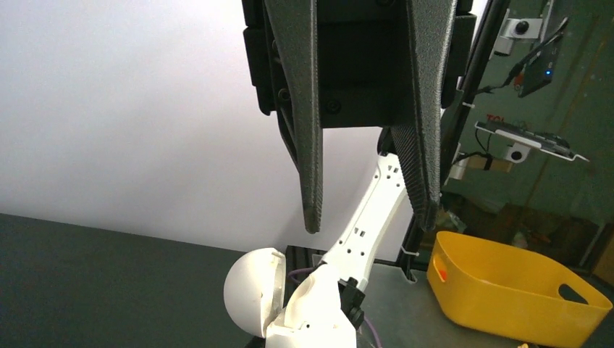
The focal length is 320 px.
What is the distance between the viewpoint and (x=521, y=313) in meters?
0.58

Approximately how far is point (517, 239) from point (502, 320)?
3006 mm

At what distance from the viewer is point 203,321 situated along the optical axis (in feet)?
1.64

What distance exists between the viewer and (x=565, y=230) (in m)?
3.05

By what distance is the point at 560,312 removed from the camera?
1.878 ft

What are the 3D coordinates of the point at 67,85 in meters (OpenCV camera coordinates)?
(-0.487, -0.184, 0.627)

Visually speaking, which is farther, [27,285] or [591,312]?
[591,312]

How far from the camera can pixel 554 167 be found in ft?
9.29

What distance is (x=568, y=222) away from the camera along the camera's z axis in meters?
3.02

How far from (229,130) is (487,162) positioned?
602 millimetres

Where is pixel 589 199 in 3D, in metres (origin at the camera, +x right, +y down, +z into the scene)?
(2.644, 0.211, 2.940)

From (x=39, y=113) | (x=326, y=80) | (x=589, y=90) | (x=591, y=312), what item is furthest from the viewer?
(x=589, y=90)

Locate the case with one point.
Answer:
(250,290)

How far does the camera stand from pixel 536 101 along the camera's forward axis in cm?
260.4

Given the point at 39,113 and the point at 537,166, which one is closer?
the point at 39,113

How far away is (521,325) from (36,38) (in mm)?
1076

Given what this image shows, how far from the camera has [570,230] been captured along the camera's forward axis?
3.05m

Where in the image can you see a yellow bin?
(521, 290)

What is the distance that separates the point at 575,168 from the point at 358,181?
3.11m
